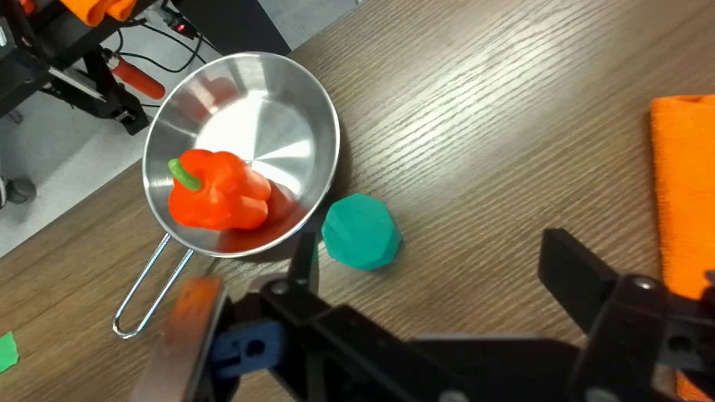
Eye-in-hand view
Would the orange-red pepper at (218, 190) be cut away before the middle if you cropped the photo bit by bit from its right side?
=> no
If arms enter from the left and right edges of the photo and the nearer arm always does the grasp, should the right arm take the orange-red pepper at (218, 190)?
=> no
